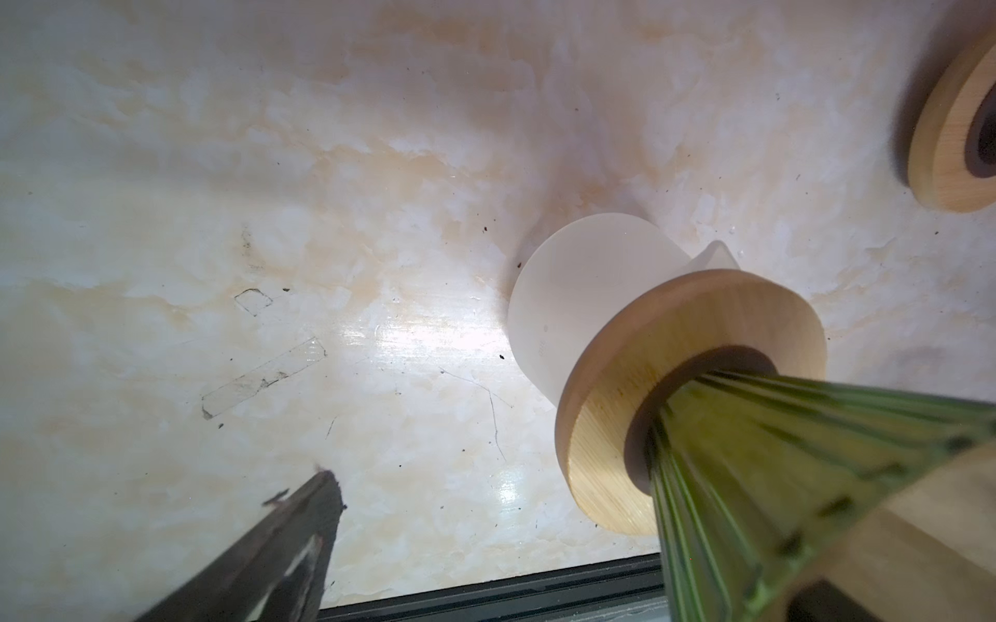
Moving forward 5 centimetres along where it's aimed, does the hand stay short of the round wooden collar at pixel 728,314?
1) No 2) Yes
1)

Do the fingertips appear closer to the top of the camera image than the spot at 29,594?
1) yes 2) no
1)

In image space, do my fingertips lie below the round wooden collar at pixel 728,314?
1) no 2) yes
2)

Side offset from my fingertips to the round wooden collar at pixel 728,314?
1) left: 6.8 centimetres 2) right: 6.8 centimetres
2)

